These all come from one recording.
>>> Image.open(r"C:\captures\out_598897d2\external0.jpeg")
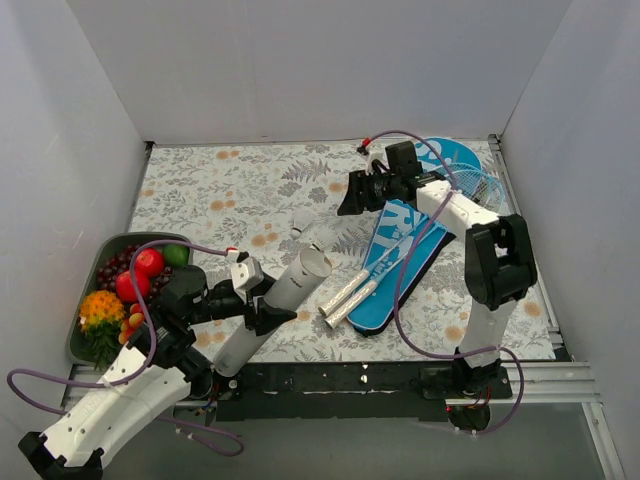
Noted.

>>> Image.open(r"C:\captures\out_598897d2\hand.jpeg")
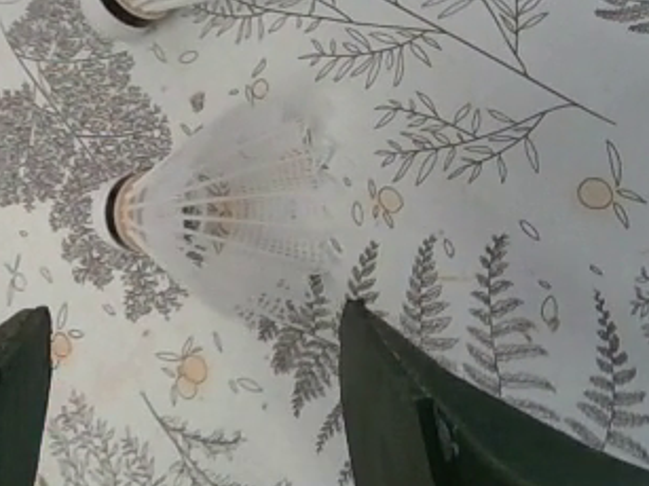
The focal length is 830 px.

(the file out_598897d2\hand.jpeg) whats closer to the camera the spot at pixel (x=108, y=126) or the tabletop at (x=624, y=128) the tabletop at (x=624, y=128)
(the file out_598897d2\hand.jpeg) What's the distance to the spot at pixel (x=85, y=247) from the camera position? 30 cm
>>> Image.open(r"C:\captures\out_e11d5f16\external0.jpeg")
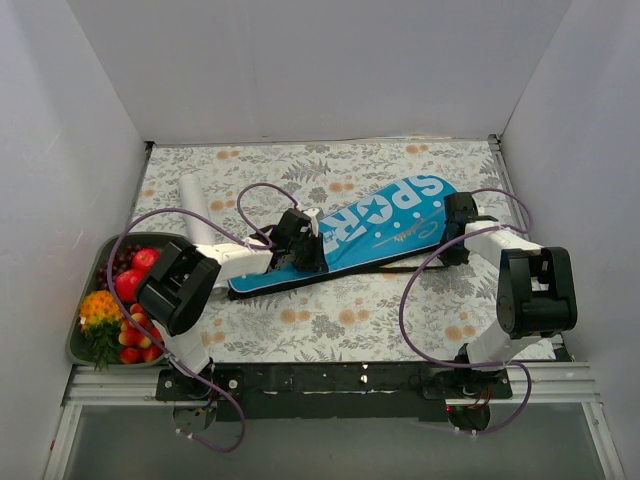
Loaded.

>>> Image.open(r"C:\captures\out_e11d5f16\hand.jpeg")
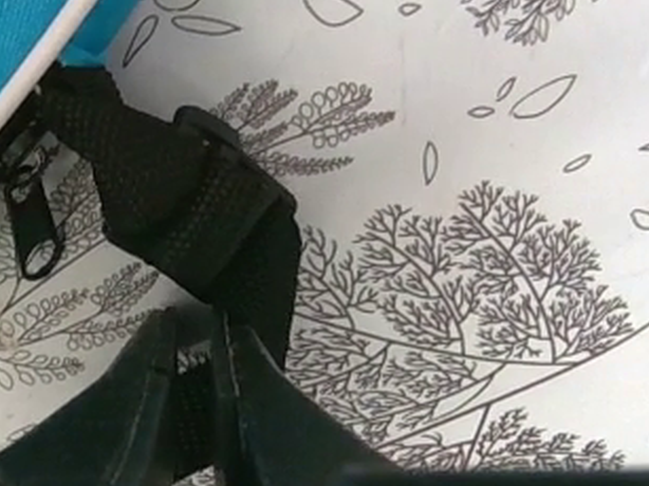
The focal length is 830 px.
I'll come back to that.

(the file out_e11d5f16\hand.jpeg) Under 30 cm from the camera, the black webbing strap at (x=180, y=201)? yes
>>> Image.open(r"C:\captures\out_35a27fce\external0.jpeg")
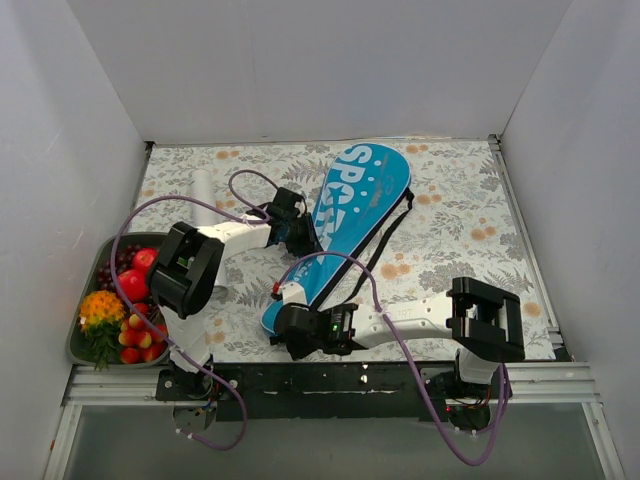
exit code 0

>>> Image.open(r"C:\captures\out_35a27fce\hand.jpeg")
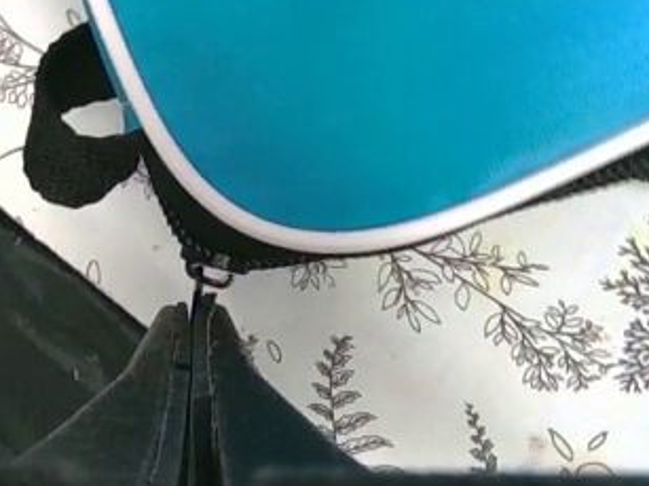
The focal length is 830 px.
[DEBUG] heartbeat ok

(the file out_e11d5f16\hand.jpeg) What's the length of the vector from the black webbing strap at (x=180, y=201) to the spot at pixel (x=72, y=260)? 3 cm
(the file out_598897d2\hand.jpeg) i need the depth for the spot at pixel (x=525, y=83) 23 cm
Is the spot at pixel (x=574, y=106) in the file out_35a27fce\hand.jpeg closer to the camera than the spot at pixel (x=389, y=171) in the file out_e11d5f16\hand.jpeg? yes
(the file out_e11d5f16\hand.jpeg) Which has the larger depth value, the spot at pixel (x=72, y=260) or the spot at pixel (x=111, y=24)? the spot at pixel (x=72, y=260)
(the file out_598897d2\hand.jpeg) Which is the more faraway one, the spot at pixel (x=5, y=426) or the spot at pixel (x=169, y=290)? the spot at pixel (x=169, y=290)
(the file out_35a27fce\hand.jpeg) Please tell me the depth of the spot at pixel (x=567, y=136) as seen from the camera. 12 cm
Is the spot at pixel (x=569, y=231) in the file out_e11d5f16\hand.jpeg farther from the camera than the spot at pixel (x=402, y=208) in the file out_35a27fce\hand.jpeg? yes
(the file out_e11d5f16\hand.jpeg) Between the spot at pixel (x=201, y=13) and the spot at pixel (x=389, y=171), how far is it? 4 cm
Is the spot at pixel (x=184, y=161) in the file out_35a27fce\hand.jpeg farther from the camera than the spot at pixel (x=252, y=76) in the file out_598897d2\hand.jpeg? no
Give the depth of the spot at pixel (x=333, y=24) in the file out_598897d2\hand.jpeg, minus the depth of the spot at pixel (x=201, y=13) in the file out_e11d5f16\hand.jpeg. 13 cm
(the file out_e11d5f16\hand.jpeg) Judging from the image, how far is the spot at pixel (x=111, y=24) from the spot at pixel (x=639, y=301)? 11 cm
